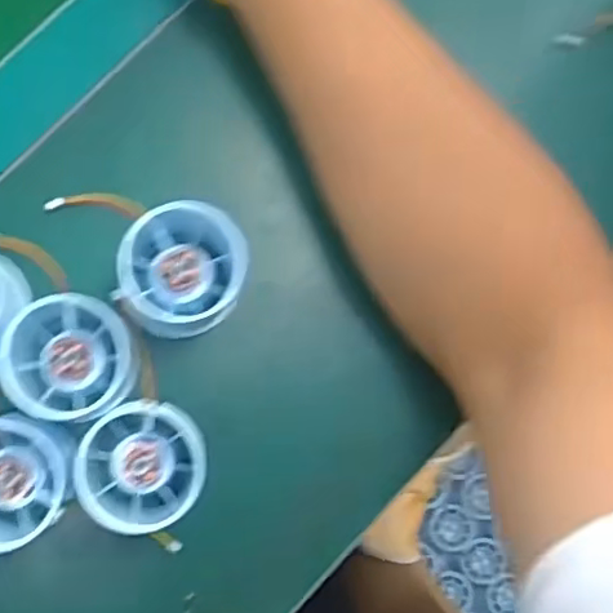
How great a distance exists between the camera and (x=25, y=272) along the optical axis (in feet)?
1.146

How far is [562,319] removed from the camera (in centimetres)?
30.1

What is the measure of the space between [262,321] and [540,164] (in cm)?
15.1

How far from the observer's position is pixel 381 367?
15.15 inches

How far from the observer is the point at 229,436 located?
0.384 m

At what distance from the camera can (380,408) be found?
38.4 cm

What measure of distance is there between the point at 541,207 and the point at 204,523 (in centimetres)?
21.7

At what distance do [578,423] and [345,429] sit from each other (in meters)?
0.125

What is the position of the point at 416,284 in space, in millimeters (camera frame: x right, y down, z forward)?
(47, -9, 336)

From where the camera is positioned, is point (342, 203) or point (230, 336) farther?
point (230, 336)

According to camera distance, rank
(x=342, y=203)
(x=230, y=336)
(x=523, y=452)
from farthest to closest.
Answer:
(x=230, y=336) → (x=342, y=203) → (x=523, y=452)

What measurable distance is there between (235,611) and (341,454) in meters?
0.094

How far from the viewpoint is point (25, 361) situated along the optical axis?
328 mm

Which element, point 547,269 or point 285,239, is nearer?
point 547,269

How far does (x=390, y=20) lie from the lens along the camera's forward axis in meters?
0.325

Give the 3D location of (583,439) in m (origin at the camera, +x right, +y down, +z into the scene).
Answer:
(0.102, 0.050, 0.290)

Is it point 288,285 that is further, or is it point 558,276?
point 288,285

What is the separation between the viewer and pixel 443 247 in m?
0.325

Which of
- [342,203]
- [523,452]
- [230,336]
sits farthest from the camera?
[230,336]

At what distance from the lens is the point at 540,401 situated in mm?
302

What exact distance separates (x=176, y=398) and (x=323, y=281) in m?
0.096

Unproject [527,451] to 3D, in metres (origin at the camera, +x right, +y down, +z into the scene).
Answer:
(0.085, 0.056, 0.300)

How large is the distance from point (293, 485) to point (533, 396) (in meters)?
0.135
